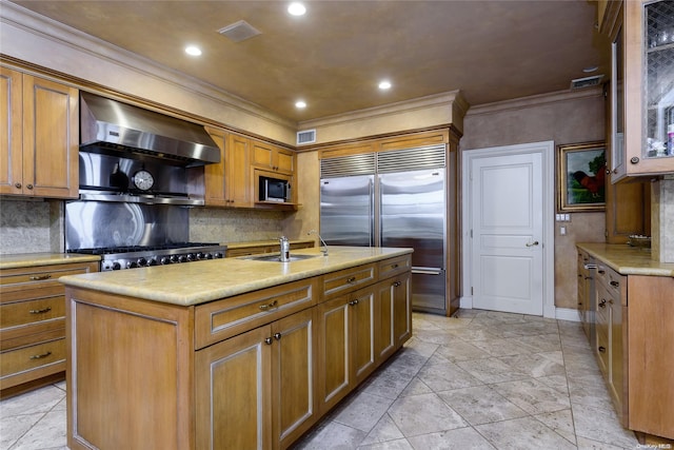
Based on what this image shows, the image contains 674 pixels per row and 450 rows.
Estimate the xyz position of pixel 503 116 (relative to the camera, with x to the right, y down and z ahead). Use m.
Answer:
(2.19, -1.42, 4.57)

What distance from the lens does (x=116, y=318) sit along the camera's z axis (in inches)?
57.4

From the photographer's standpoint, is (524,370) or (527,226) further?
(527,226)

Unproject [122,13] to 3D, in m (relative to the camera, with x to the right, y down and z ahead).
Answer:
(-1.60, -1.58, 2.60)

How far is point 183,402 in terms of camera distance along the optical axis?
123 centimetres

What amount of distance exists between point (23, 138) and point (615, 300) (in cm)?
417

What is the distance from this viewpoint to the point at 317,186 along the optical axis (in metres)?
5.38

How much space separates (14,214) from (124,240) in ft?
2.86

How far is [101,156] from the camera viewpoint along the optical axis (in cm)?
334

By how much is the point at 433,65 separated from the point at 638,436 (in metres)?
3.24

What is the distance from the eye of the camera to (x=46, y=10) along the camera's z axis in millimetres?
2570

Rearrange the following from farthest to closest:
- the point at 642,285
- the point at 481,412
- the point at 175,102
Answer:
the point at 175,102 > the point at 481,412 > the point at 642,285

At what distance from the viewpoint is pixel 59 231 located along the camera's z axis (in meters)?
3.08

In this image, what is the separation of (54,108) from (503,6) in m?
3.56

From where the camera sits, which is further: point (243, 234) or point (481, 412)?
point (243, 234)

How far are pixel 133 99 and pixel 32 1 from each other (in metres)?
0.98

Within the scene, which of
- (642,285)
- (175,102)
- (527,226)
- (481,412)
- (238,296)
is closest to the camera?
(238,296)

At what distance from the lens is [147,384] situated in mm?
1344

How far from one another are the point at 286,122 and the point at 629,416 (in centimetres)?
486

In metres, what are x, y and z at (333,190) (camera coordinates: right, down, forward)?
(-0.06, -0.52, 5.20)

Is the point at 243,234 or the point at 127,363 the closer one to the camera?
the point at 127,363

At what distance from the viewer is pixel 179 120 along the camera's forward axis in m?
3.78

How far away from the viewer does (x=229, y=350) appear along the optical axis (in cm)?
136
